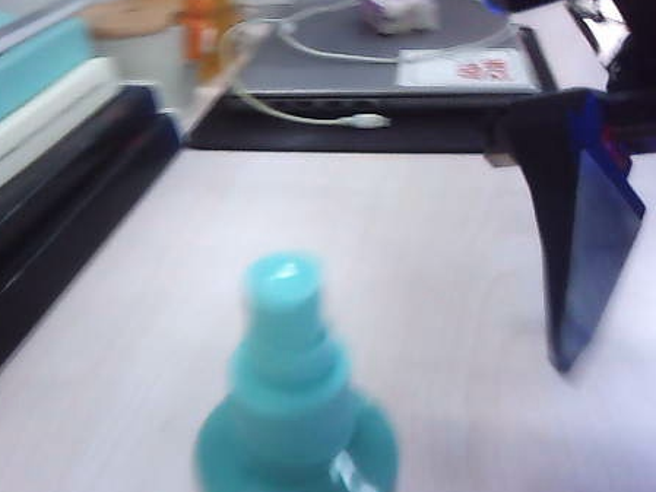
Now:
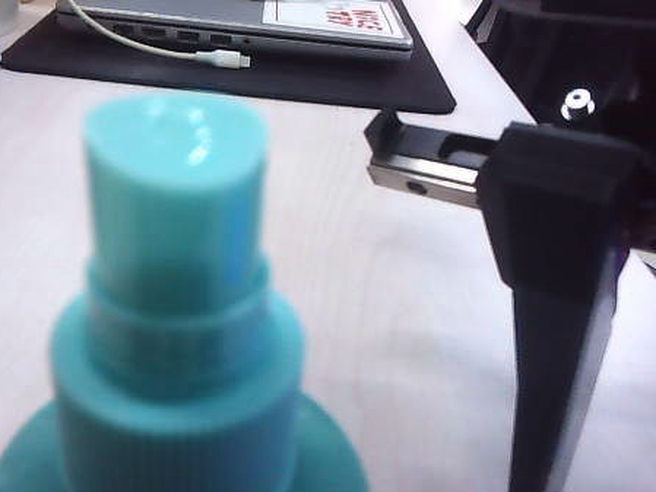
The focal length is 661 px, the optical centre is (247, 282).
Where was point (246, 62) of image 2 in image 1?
[383, 121]
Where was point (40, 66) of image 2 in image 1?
[216, 143]
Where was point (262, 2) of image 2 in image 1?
[397, 65]
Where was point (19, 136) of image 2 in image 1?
[203, 206]
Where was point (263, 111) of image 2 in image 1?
[398, 166]
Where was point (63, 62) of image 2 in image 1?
[232, 138]
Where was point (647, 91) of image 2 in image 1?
moved
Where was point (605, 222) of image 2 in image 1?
moved
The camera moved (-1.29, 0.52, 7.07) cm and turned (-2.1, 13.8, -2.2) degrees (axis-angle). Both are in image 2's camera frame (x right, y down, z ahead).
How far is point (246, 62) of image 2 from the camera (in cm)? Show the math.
Match in image 1: (383, 121)
Lens distortion: small
Without the rotation = (383, 121) rotated by (2.1, -13.8, 2.2) degrees = (229, 101)
Shift in y = 101 - 62 = 39 px
Pixels from centre = 101 - 282 = -181 px
Depth = (focal length · move down - pixels from centre · move ahead) / shift = (661 · 0.52 - (-181) · 7.07) / 39 = (343.72 - (-1279.67)) / 39 = 1623.39 / 39 = 41.6 cm
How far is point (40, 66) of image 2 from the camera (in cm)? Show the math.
Match in image 1: (216, 143)
Lens distortion: small
Without the rotation = (216, 143) rotated by (2.1, -13.8, 2.2) degrees = (57, 107)
Shift in y = 107 - 66 = 41 px
Pixels from centre = 107 - 282 = -175 px
Depth = (focal length · move down - pixels from centre · move ahead) / shift = (661 · 0.52 - (-175) · 7.07) / 41 = (343.72 - (-1237.25)) / 41 = 1580.97 / 41 = 38.6 cm
